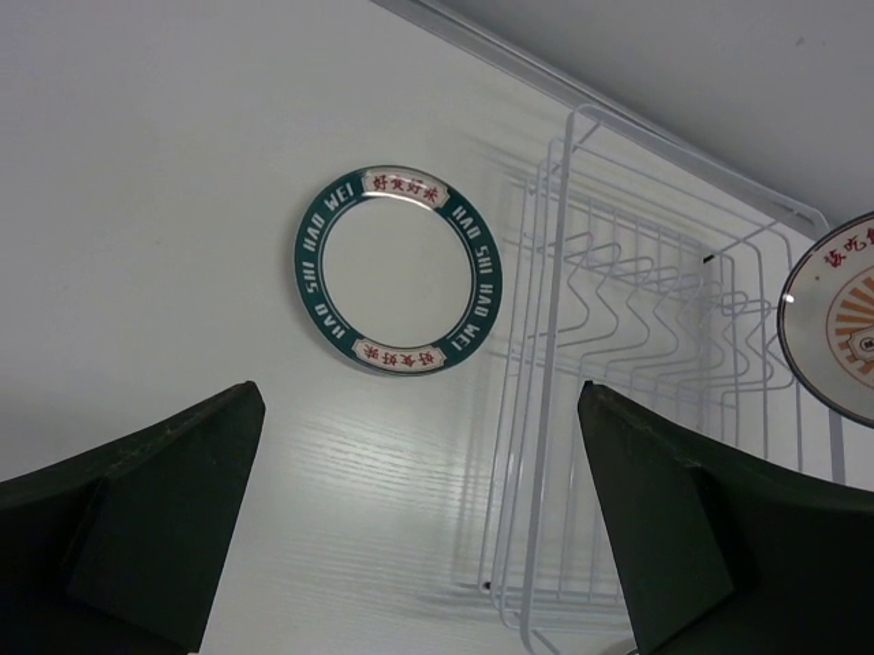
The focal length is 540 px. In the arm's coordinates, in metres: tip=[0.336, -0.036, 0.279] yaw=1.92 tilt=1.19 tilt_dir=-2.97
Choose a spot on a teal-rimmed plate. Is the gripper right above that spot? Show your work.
Teal-rimmed plate: at (398, 269)
Where the gripper would land: (281, 449)
Gap right in the picture ≈ 0.083 m
Gap up in the picture ≈ 0.149 m
Picture right, in the arm's axes = (cos(yaw), sin(yaw)) = (cos(1.92), sin(1.92)) = (-0.342, 0.940)
Picture up, in the arm's axes = (-sin(yaw), cos(yaw)) = (-0.940, -0.342)
Move = gap right * picture right + gap up * picture up = 0.083 * (-0.342, 0.940) + 0.149 * (-0.940, -0.342) = (-0.168, 0.027) m
New position = tip + move = (0.336, -0.036) + (-0.168, 0.027) = (0.168, -0.009) m
Length of the move = sqrt((-0.168)^2 + 0.027^2) = 0.170 m
Lined up (within 0.02 m)? 0.170 >= 0.02, so no
